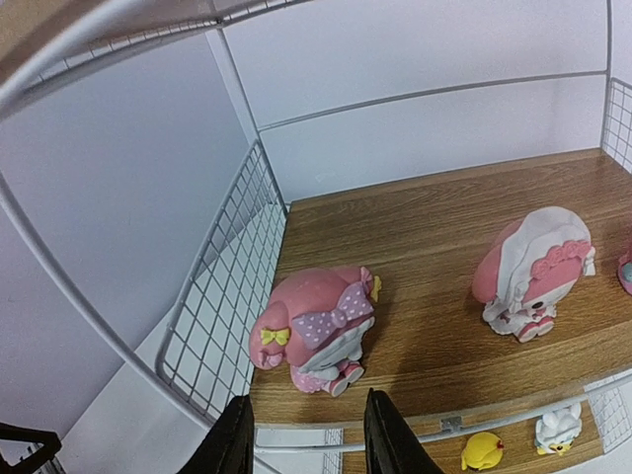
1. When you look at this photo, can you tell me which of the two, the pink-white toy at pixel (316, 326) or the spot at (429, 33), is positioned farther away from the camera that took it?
The spot at (429, 33)
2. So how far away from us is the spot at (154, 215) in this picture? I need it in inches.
22.7 in
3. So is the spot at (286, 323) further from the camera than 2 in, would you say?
Yep
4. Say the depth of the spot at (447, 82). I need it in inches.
17.8 in
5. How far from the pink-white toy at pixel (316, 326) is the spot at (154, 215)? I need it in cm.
54.7 cm
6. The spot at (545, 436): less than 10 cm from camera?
Nope
